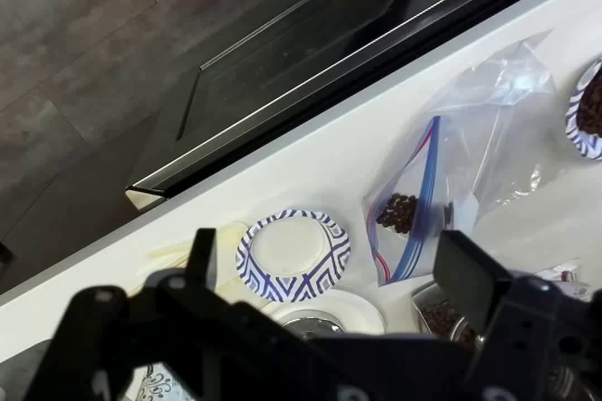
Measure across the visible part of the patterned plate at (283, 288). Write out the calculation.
Real size ~ 14.7 cm
Opposite edges: (236, 253), (349, 258)
Size in the image = sqrt((349 - 236)**2 + (258 - 253)**2) = 113 px
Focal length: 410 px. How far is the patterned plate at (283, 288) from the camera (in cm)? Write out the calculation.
Depth = focal length * real size / size in the image = 410 * 14.7 / 113 = 53.3 cm
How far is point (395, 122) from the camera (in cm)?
48.2
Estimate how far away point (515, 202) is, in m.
0.544
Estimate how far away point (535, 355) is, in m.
0.082
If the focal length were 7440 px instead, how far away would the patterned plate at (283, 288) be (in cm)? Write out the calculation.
Depth = focal length * real size / size in the image = 7440 * 14.7 / 113 = 967.9 cm
